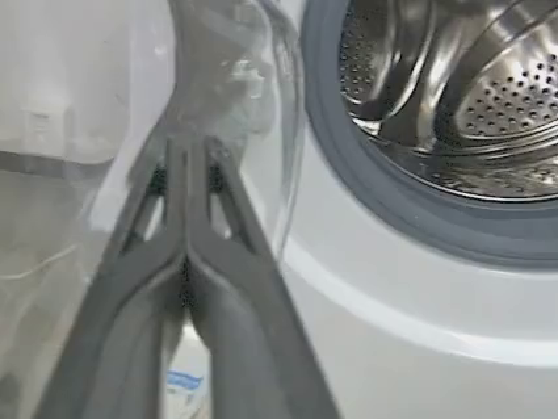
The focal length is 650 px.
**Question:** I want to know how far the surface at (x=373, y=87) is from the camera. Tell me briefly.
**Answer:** Seen from the camera, the surface at (x=373, y=87) lies at a depth of 34.2 inches.

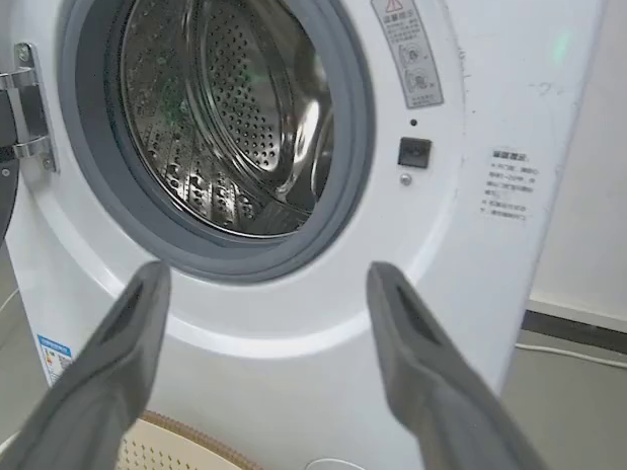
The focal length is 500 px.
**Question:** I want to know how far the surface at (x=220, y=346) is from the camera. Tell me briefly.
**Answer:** Seen from the camera, the surface at (x=220, y=346) lies at a depth of 21.3 inches.

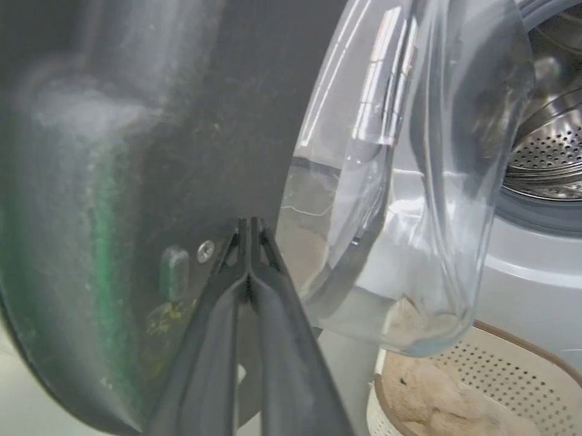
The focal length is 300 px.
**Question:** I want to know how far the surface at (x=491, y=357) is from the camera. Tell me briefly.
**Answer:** Seen from the camera, the surface at (x=491, y=357) lies at a depth of 21.2 inches.

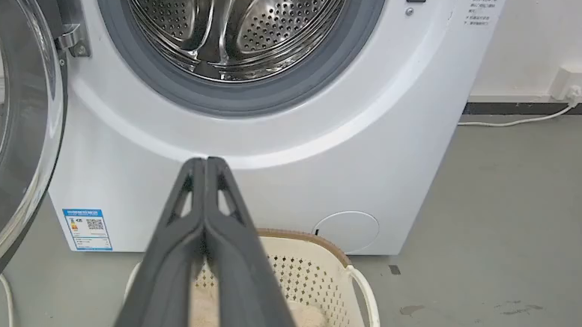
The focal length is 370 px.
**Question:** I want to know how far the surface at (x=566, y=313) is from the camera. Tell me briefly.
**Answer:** Seen from the camera, the surface at (x=566, y=313) lies at a depth of 28.2 inches.

